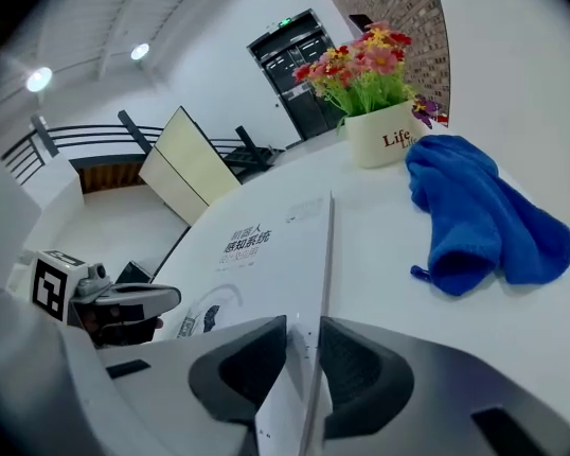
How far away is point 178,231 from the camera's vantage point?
4.141 m

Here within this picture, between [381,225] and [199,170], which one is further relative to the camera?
[199,170]

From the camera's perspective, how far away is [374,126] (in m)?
0.177

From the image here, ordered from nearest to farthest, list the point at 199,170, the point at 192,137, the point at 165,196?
the point at 192,137, the point at 199,170, the point at 165,196

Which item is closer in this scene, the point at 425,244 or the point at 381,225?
the point at 425,244

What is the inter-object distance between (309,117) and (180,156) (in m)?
3.693

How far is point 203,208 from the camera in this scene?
9.456 ft

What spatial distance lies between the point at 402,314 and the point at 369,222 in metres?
0.092

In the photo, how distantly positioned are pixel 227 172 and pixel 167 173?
3.924 ft

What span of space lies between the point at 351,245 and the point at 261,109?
545.0 centimetres

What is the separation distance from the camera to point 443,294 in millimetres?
66

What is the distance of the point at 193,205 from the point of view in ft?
9.397

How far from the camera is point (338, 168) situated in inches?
10.41

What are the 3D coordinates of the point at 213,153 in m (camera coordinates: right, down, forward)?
(-1.011, -1.047, 2.088)

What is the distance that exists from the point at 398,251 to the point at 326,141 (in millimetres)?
4054

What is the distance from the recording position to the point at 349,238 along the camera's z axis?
0.145m

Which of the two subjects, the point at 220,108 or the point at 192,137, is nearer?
the point at 192,137

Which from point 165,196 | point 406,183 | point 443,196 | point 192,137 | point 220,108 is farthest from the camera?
point 220,108

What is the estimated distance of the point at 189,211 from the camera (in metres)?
2.991

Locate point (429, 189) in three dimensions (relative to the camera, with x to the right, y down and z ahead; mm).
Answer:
(124, -37, 105)

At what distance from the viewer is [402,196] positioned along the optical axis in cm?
14.1

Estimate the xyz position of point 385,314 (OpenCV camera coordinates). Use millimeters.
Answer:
(65, 56, 83)
